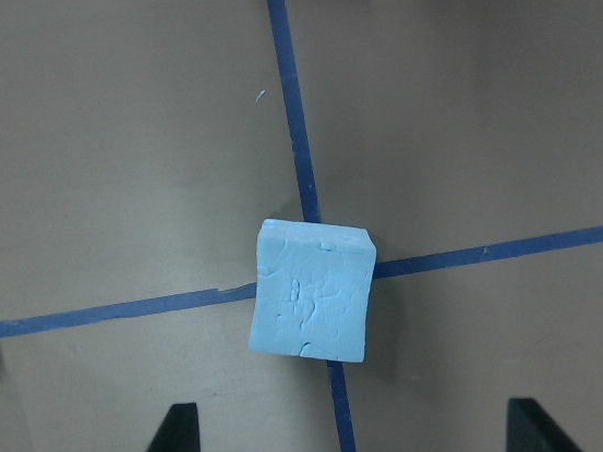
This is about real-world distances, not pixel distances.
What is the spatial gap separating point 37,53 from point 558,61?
0.285 m

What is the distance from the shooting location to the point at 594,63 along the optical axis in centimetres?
27.6

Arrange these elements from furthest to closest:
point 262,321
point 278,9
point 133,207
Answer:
point 133,207 → point 278,9 → point 262,321

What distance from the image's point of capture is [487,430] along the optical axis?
316mm

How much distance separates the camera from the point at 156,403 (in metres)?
0.315

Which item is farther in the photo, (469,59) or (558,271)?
(558,271)

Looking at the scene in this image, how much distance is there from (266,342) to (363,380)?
0.303ft

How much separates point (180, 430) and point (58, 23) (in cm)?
24.0

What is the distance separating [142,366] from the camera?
31.0 centimetres

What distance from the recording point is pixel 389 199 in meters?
0.291

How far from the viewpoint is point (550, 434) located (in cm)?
12.0

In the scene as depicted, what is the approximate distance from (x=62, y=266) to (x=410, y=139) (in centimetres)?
21.5

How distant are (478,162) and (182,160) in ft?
0.550

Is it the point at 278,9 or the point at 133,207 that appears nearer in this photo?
the point at 278,9

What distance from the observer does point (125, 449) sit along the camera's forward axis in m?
0.321

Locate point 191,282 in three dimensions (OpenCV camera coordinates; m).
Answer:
(-0.065, 0.034, 0.301)

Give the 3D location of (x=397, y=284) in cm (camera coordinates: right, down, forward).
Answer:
(5.7, 3.5, 30.0)

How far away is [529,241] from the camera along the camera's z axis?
0.294 metres

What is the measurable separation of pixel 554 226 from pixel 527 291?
4.2 centimetres

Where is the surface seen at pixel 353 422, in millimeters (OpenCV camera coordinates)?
(33, 124, 317)

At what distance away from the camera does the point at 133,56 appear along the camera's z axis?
278mm

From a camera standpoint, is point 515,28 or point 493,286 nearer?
point 515,28

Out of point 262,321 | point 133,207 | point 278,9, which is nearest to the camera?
point 262,321
